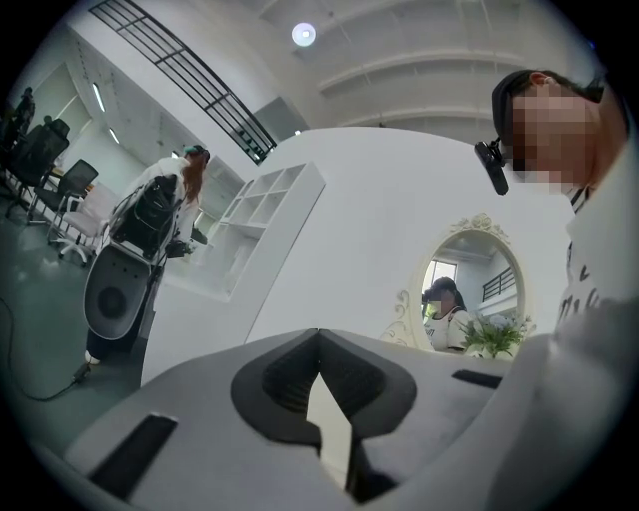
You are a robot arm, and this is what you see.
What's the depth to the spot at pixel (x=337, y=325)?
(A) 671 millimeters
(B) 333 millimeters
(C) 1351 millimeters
(A)
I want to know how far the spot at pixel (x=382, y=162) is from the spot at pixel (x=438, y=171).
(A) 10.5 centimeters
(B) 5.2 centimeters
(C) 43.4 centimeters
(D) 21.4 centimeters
(C)
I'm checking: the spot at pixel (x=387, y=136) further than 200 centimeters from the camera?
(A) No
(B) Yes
(A)
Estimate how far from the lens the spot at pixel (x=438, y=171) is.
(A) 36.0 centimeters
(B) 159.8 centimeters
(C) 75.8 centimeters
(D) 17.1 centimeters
(C)
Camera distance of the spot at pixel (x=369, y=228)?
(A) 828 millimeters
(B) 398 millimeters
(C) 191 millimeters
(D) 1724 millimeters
(A)
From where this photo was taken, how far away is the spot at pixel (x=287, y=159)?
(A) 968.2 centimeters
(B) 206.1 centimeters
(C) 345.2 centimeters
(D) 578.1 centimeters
(B)
